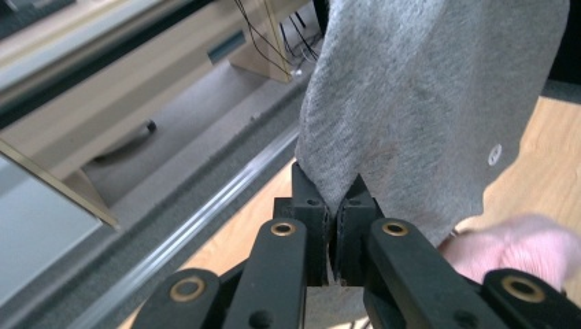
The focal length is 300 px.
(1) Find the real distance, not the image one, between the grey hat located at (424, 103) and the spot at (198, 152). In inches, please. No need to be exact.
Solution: 59 in
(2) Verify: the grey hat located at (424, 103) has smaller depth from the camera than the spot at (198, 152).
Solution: yes
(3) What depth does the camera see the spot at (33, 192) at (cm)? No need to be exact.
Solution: 104 cm
